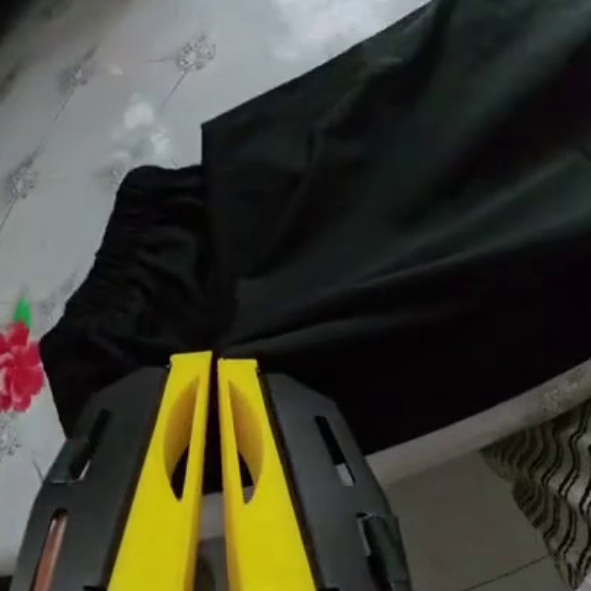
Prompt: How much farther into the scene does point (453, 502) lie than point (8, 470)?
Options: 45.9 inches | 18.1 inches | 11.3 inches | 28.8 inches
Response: 28.8 inches

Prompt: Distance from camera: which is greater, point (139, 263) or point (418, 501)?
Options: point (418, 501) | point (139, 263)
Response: point (418, 501)

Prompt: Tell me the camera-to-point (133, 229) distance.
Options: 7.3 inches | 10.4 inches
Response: 10.4 inches

